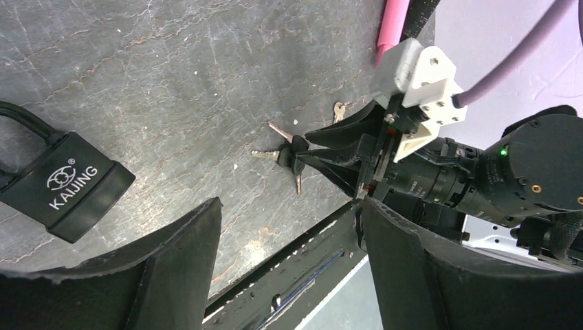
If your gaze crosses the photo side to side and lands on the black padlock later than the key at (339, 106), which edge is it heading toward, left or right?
left
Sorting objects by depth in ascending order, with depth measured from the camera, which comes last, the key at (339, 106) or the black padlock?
the key
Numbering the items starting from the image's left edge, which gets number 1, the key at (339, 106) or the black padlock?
the black padlock
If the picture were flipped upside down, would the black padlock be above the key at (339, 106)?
yes
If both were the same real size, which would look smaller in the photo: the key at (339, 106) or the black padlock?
the key
